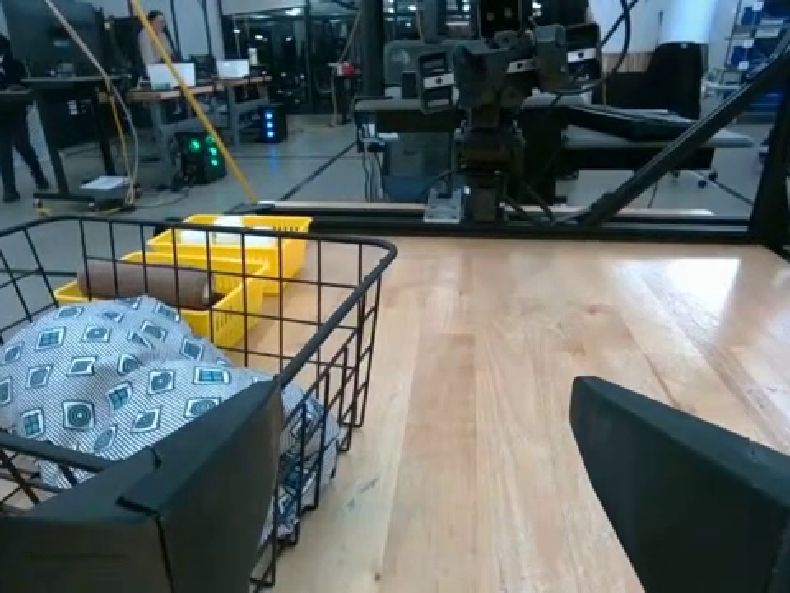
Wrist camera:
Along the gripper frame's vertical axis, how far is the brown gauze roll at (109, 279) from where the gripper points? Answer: It's 8.1 centimetres down in the gripper's frame.
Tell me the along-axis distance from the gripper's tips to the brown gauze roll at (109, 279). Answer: Approximately 33.1 centimetres.
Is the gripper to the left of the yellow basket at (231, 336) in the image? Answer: nope
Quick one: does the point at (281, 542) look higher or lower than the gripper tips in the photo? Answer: The point at (281, 542) is lower in the photo.
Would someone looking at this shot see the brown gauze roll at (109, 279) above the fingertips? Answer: Yep.
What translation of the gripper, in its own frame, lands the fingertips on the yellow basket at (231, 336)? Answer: Go 14.3 centimetres to the left, 13.5 centimetres down and 33.5 centimetres forward.
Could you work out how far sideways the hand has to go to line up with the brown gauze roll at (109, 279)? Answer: Estimate: 24.0 centimetres to the left.
